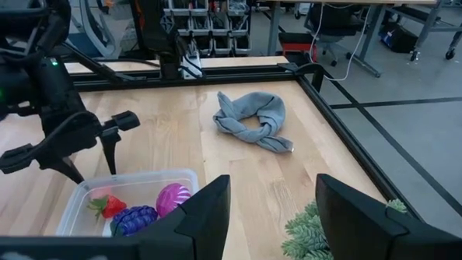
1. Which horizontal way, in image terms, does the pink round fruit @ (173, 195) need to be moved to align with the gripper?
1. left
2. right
2. right
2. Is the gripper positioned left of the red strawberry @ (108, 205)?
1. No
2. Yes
1. No
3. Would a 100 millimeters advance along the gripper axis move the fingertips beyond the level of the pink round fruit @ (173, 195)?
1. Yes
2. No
2. No
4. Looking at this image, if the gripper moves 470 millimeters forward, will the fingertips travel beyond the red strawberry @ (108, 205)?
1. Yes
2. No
1. Yes
